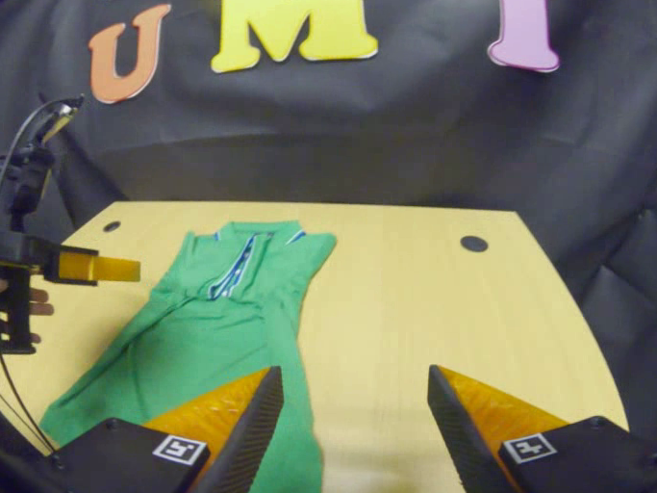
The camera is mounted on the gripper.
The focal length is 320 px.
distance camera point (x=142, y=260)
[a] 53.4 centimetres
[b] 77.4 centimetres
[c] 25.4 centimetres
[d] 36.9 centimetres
[a] 53.4 centimetres

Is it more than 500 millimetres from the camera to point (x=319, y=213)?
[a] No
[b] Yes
[b] Yes

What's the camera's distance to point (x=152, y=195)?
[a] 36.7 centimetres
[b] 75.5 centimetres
[b] 75.5 centimetres

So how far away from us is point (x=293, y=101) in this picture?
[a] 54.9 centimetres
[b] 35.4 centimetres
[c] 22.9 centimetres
[a] 54.9 centimetres

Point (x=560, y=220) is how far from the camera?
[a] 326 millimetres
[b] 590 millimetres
[b] 590 millimetres

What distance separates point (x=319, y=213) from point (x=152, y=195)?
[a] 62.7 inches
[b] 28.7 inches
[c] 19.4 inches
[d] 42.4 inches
[c] 19.4 inches

